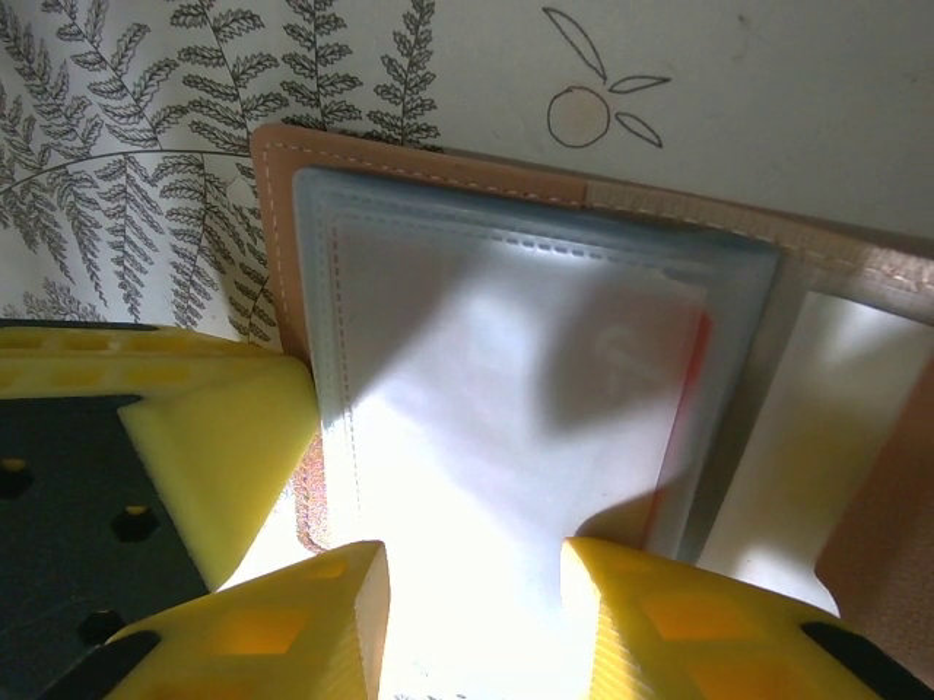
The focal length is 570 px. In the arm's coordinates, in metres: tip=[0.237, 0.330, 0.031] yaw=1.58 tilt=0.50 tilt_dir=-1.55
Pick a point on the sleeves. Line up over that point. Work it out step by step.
Sleeves: at (496, 379)
Spot straight below the gripper: (507, 523)
Gap right in the picture ≈ -0.001 m
Gap up in the picture ≈ 0.030 m
Picture right, in the arm's axes = (cos(yaw), sin(yaw)) = (cos(1.58), sin(1.58)) = (-0.009, 1.000)
Picture up, in the arm's axes = (-sin(yaw), cos(yaw)) = (-1.000, -0.009)
Move = gap right × picture right + gap up × picture up = -0.001 × (-0.009, 1.000) + 0.030 × (-1.000, -0.009) = (-0.030, -0.001) m
New position = tip + move = (0.237, 0.330) + (-0.030, -0.001) = (0.207, 0.329) m
Distance to move = √((-0.030)² + (-0.001)²) = 0.030 m
Already lined up (within 0.02 m)? 0.030 ≥ 0.02, so no
